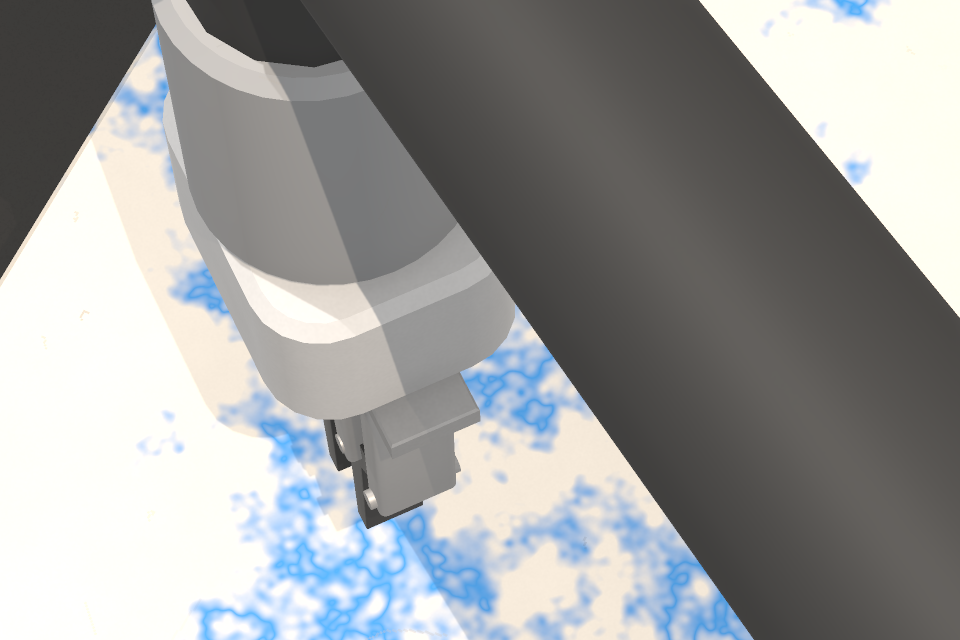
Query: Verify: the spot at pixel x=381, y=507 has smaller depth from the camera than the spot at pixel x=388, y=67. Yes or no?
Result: no
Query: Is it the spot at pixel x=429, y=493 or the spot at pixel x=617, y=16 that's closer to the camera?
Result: the spot at pixel x=617, y=16
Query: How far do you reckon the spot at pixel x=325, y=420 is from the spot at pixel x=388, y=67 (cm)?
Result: 31.9 centimetres
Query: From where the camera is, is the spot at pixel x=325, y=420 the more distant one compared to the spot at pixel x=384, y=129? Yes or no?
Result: yes
